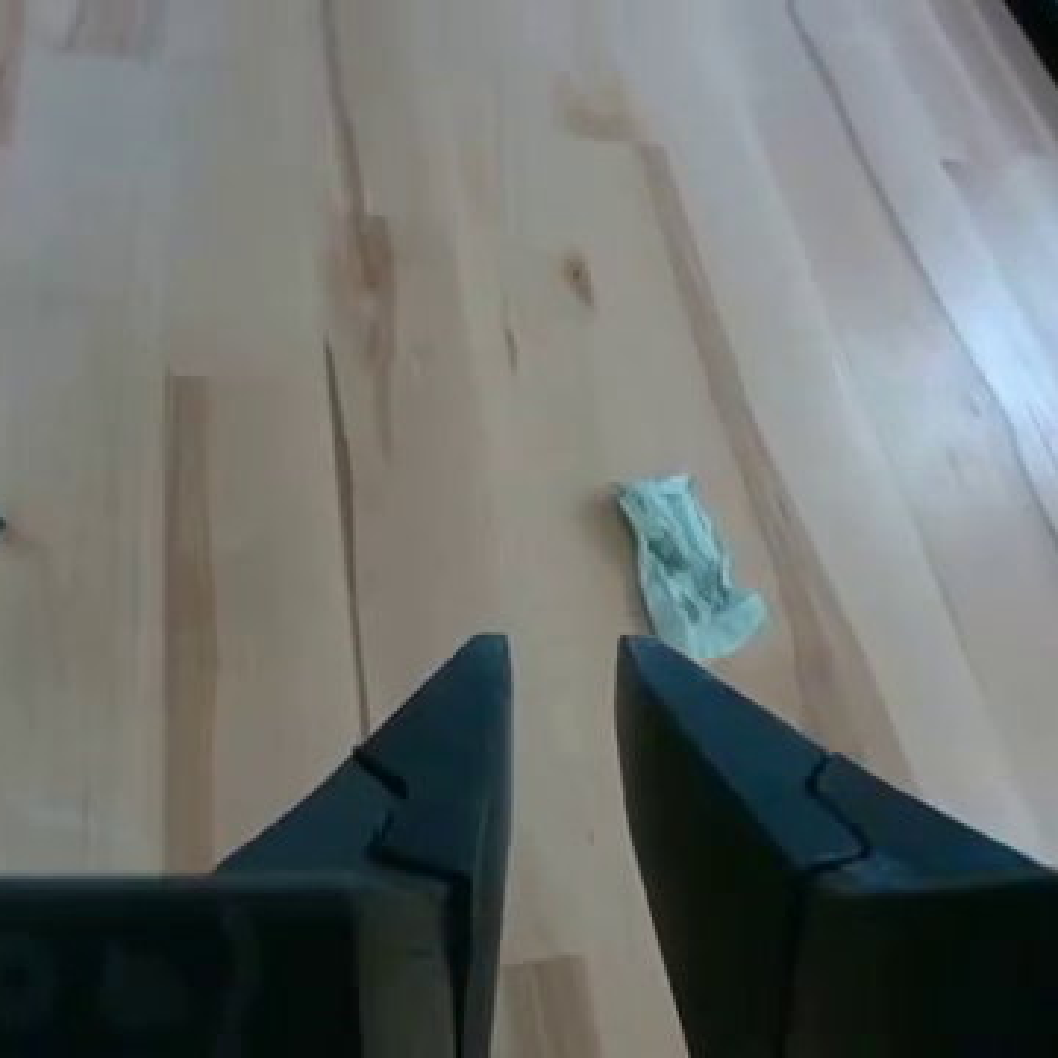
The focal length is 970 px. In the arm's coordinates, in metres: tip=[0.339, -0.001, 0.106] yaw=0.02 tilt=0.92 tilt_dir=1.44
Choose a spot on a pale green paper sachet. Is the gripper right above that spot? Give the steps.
Pale green paper sachet: pixel (706, 615)
Spot straight below the gripper: (434, 887)
Error right in the image ≈ 0.069 m
Error up in the image ≈ 0.071 m
Image right, in the arm's axes = (cos(yaw), sin(yaw)) = (cos(0.02), sin(0.02)) = (1.000, 0.020)
Image up, in the arm's axes = (-sin(yaw), cos(yaw)) = (-0.020, 1.000)
Move = error right × image right + error up × image up = 0.069 × (1.000, 0.020) + 0.071 × (-0.020, 1.000) = (0.068, 0.072) m
Target = tip + move = (0.339, -0.001) + (0.068, 0.072) = (0.407, 0.071) m
Length of the move = √(0.068² + 0.072²) = 0.099 m
Lined up (within 0.02 m)? 0.099 ≥ 0.02, so no
